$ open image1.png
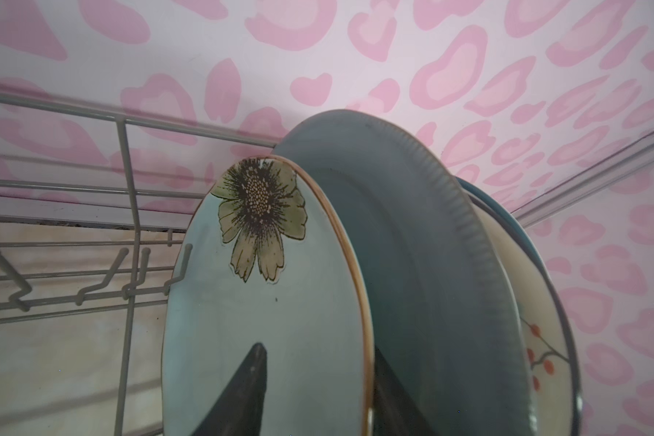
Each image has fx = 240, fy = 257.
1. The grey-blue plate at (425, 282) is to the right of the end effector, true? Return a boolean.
True
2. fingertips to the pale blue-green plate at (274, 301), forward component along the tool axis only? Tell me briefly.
0.041 meters forward.
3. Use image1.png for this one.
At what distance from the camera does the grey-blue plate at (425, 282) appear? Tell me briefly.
Around 0.086 meters.
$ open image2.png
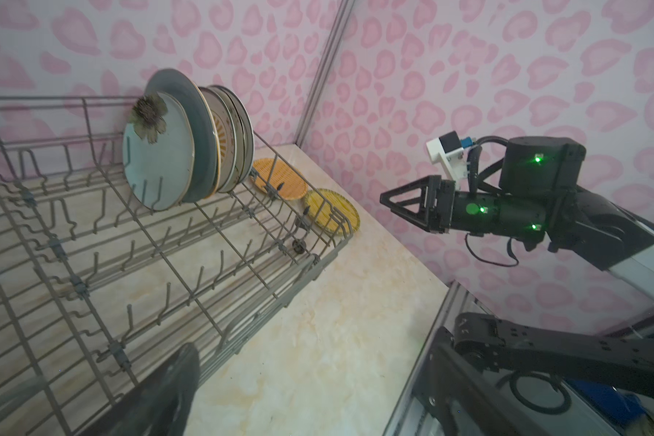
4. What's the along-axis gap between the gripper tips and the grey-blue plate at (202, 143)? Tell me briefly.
That'd be 0.359 meters.
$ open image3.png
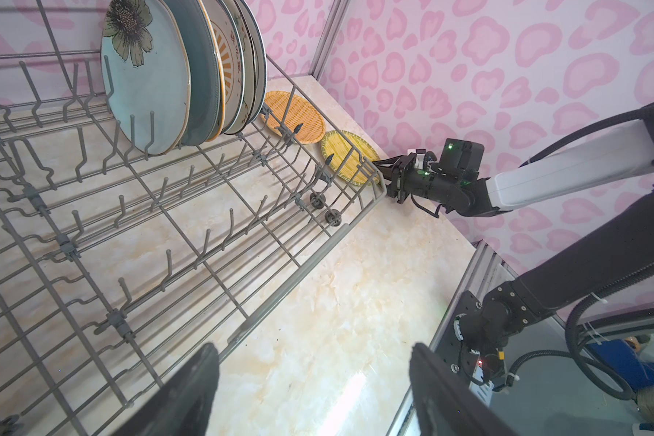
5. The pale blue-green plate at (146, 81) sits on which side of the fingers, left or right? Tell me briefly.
The pale blue-green plate at (146, 81)? left.
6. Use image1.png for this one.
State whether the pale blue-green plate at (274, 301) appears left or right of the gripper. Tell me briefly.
left
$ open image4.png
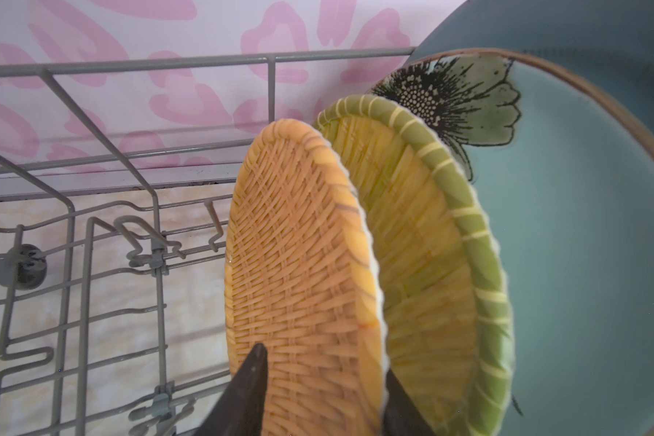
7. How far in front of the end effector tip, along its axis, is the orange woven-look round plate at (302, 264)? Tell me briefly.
The orange woven-look round plate at (302, 264) is 0.041 meters ahead.
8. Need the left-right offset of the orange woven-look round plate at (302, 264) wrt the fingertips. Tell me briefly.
Estimate: 0.004 meters to the left.
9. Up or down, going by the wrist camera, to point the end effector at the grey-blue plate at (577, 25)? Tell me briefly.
Up, toward the grey-blue plate at (577, 25).
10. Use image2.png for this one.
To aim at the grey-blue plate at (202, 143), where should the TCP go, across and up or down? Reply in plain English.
0.178 meters to the left and 0.008 meters up in the end effector's frame.
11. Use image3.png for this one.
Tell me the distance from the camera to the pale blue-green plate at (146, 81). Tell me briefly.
0.350 meters.
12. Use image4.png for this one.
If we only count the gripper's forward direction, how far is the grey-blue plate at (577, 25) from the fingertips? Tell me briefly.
About 0.047 meters, forward only.
